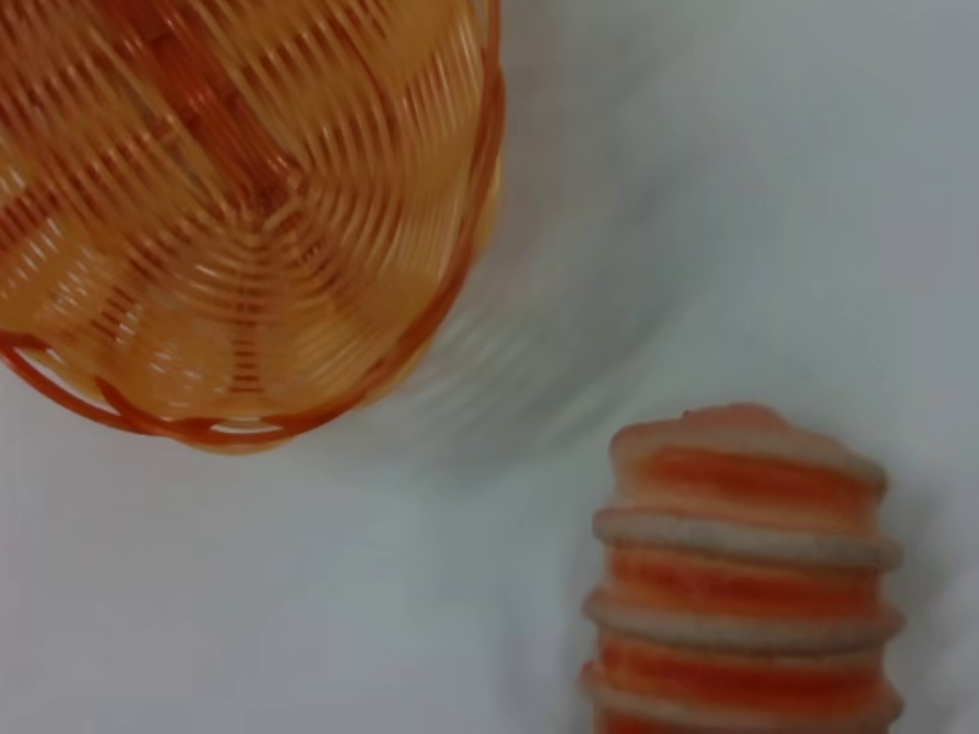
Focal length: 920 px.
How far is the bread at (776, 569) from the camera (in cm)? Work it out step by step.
Real size: about 5.2 cm
Edge pixels: (604, 569), (891, 569)
Size in pixels = 891 - 604 = 287 px
Distance from the camera = focal length * real size / size in pixels = 920 * 5.2 / 287 = 16.7 cm
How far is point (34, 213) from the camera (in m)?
0.19
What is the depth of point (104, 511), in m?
0.21
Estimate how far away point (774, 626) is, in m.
0.16
